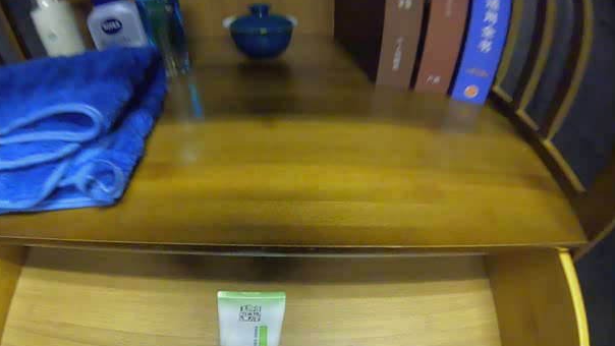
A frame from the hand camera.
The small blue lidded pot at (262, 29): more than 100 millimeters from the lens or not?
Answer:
yep
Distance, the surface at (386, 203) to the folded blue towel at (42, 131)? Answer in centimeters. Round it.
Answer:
22 centimeters
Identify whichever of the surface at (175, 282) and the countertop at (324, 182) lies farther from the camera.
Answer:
the surface at (175, 282)
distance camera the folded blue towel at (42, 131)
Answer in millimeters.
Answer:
161 millimeters
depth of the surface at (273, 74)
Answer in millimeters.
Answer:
320 millimeters
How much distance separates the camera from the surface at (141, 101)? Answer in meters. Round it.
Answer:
0.23 meters
